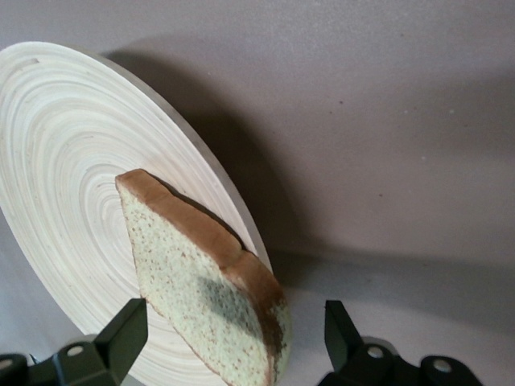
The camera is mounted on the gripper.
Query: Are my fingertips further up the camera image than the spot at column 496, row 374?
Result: Yes.
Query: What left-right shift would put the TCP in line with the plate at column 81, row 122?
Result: Probably 11.3 centimetres to the left.
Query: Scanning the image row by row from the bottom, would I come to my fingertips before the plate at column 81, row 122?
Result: Yes.
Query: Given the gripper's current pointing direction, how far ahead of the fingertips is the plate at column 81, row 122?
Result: Looks like 6.5 centimetres.
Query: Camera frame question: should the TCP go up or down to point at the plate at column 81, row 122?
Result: Head up to aim at the plate at column 81, row 122.
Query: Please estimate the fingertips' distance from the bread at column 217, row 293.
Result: Close to 1.5 centimetres.
